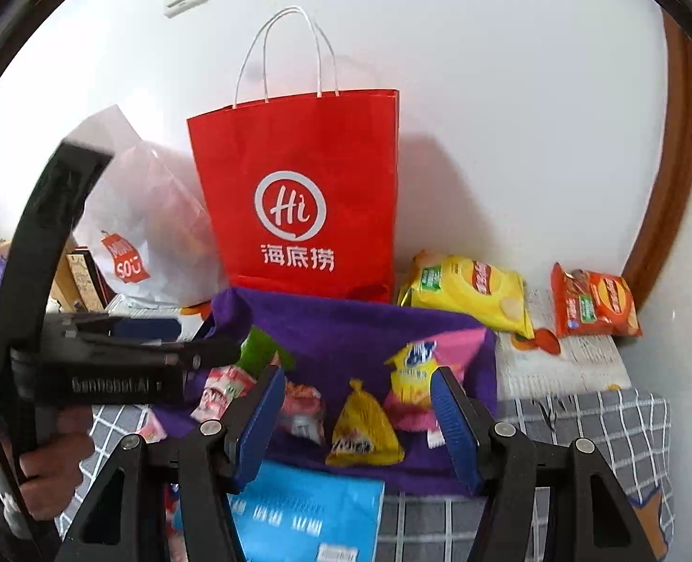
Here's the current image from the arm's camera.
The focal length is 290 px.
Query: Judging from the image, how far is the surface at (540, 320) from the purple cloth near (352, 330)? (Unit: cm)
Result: 27.9 centimeters
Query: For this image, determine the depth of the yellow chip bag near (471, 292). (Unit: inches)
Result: 13.7 inches
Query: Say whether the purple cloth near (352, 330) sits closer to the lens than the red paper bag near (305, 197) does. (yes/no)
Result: No
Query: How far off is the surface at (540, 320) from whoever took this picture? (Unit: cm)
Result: 35.9 centimeters
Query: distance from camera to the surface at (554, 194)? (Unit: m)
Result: 0.335 meters
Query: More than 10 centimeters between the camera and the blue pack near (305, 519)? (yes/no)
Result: Yes
